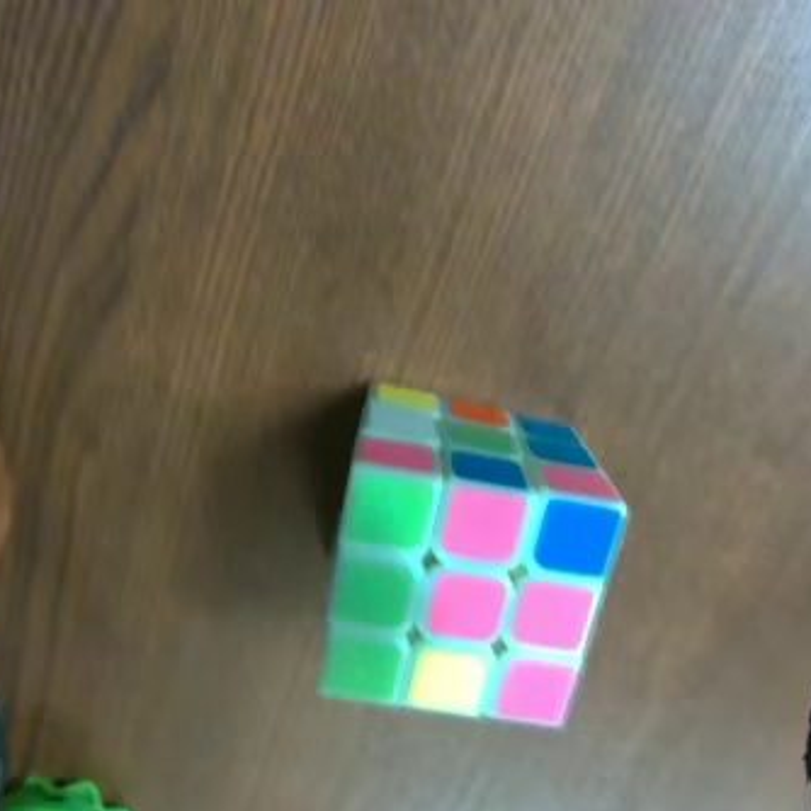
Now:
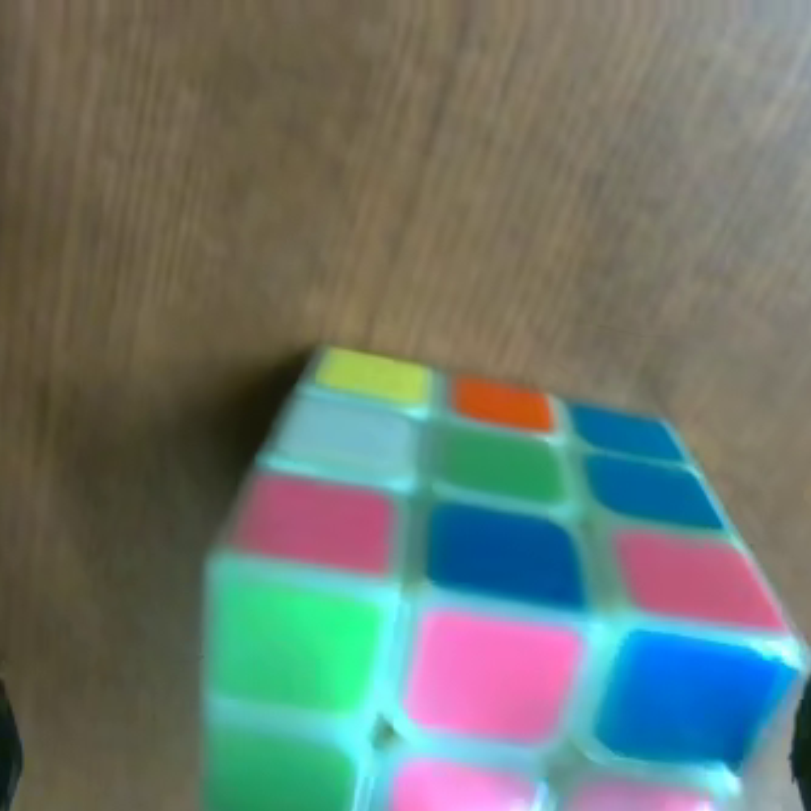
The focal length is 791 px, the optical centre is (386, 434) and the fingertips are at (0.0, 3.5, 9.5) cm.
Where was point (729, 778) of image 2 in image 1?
[598, 581]
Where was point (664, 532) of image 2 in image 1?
[566, 466]
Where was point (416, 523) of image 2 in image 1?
[444, 457]
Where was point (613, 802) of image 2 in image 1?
[540, 595]
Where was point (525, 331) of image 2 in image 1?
[492, 374]
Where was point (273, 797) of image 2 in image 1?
[370, 600]
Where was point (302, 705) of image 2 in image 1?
[390, 544]
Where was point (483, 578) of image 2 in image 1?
[479, 476]
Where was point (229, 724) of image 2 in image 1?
[351, 556]
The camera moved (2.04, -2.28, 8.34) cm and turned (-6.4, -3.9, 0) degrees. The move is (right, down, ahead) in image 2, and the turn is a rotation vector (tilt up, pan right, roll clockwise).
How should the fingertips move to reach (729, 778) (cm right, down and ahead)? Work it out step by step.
In image 1: (598, 581)
Lens distortion: small
Without the rotation = (598, 581) rotated by (6.4, 3.9, 0) degrees = (653, 493)
Parallax in y = 493 - 778 = -285 px
Pixels from centre = 493 - 434 = 59 px
Depth = (focal length * move down - pixels from centre * move ahead) / parallax = (791 * (-2.28) - 59 * 8.34) / (-285) = (-1803.48 - 492.06) / (-285) = -2295.54 / (-285) = 8.1 cm
Right of the camera = (x - centre x) * depth / focal length = (729 - 386) * 8.1 / 791 = 3.5 cm
Down from the camera = (y - centre y) * depth / focal length = (778 - 434) * 8.1 / 791 = 3.5 cm
From the fingertips = (right, down, depth) - fingertips = (3.5, 3.5, 8.1) - (0.0, 3.5, 9.5) = (3.5, 0.0, -1.4) cm
Between the fingers? maybe
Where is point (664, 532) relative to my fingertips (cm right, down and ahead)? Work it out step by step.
In image 1: (566, 466)
Lens distortion: small
Without the rotation = (566, 466) rotated by (6.4, 3.9, 0) degrees = (624, 377)
Parallax in y = 377 - 532 = -155 px
Pixels from centre = 377 - 434 = -57 px
Depth = (focal length * move down - pixels from centre * move ahead) / parallax = (791 * (-2.28) - (-57) * 8.34) / (-155) = (-1803.48 - (-475.38)) / (-155) = -1328.1 / (-155) = 8.6 cm
Right of the camera = (x - centre x) * depth / focal length = (664 - 386) * 8.6 / 791 = 3.0 cm
Down from the camera = (y - centre y) * depth / focal length = (532 - 434) * 8.6 / 791 = 1.1 cm
From the fingertips = (right, down, depth) - fingertips = (3.0, 1.1, 8.6) - (0.0, 3.5, 9.5) = (3.0, -2.4, -0.9) cm
Between the fingers? no
